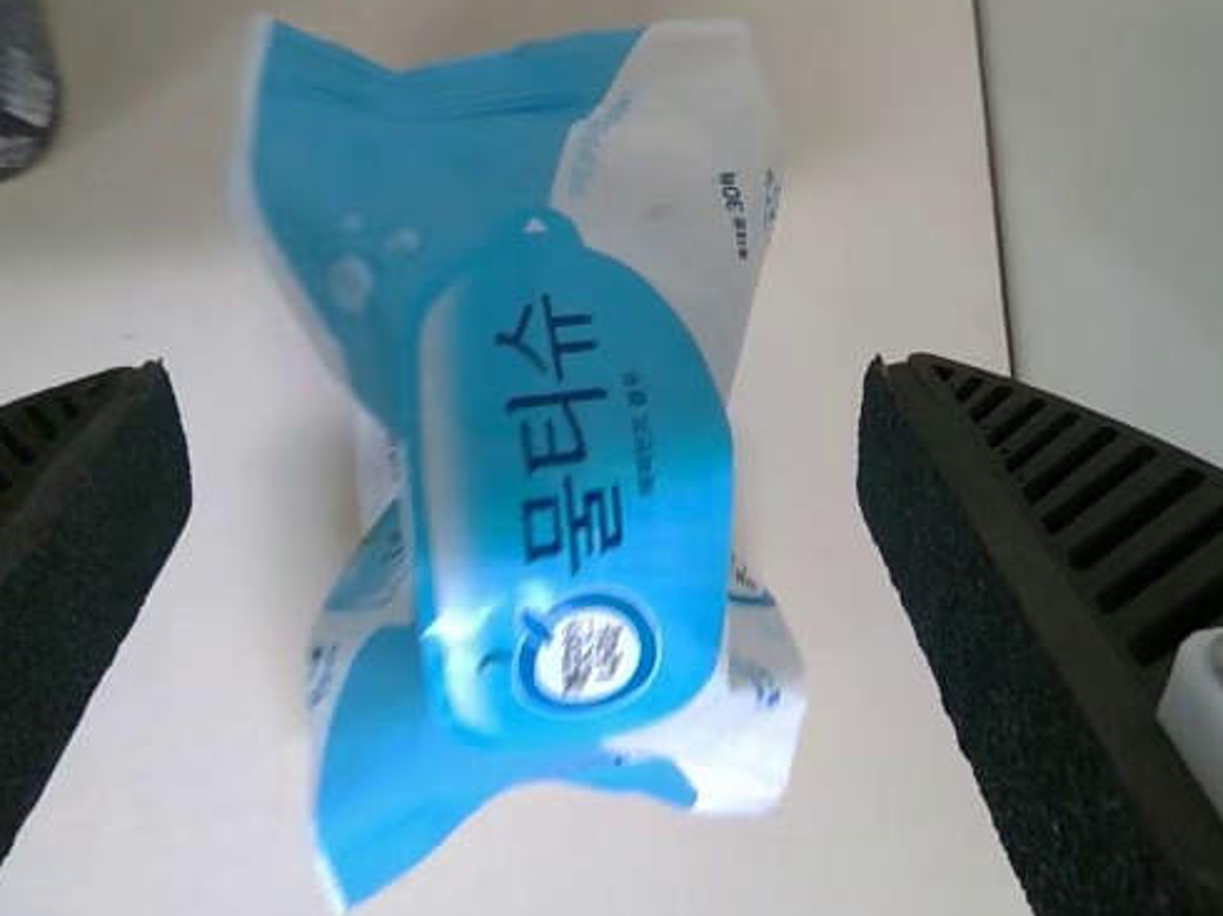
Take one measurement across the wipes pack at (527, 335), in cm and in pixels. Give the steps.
Physical size ≈ 11.0 cm
Endpoints: (496, 53), (577, 782)
Apparent size = √((577 − 496)² + (782 − 53)²) = 733 px
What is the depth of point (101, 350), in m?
0.18
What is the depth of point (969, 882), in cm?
21.1
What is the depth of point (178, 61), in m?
0.18
